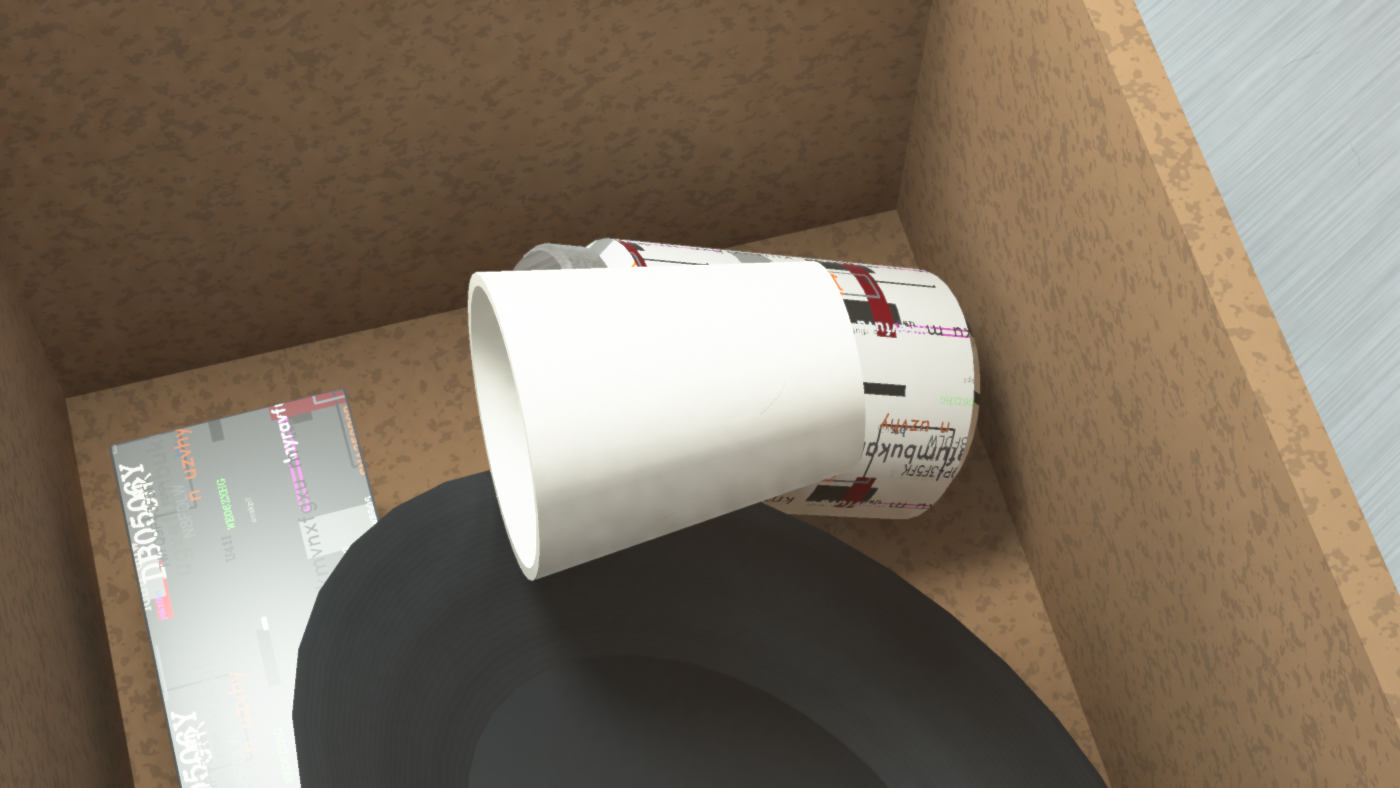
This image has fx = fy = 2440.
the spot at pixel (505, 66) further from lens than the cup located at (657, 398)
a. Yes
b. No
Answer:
a. Yes
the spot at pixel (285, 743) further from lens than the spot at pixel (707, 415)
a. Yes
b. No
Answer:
a. Yes
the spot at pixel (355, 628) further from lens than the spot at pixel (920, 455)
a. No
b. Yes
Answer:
a. No
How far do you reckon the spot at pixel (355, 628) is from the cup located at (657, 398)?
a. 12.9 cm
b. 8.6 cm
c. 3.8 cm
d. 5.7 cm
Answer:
b. 8.6 cm
